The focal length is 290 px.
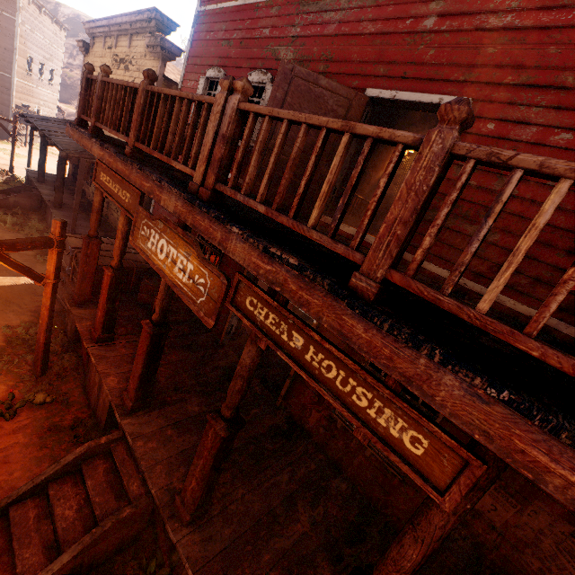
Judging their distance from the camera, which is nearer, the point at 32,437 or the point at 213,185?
the point at 213,185

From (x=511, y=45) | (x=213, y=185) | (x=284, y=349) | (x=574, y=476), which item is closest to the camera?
(x=574, y=476)

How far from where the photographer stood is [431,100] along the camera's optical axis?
169 inches

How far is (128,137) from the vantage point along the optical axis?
4105mm

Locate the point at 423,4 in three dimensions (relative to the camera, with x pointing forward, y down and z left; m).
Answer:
(4.50, -4.44, -2.13)

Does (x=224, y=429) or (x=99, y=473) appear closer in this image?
(x=224, y=429)

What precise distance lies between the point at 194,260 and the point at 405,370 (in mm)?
2066

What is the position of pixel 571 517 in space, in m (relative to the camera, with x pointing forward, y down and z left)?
(3.39, 2.72, -3.36)

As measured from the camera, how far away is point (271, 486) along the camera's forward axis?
4.59 metres

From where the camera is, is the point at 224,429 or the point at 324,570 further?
the point at 324,570

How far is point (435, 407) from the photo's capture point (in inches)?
53.5

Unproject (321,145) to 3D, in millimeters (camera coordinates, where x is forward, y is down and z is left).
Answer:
(2006, -994, -235)

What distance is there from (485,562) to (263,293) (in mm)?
5033

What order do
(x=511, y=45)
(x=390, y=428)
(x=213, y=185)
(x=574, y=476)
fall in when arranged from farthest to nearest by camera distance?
(x=511, y=45) > (x=213, y=185) > (x=390, y=428) > (x=574, y=476)

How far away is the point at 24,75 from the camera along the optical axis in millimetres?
24172

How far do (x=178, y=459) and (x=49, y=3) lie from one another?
9305 cm

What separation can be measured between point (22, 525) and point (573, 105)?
8489 mm

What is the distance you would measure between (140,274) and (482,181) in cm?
825

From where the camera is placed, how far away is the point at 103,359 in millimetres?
5660

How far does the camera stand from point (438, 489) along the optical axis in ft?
4.59

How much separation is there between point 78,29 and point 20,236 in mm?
74512

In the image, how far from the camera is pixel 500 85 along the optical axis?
3.86 m
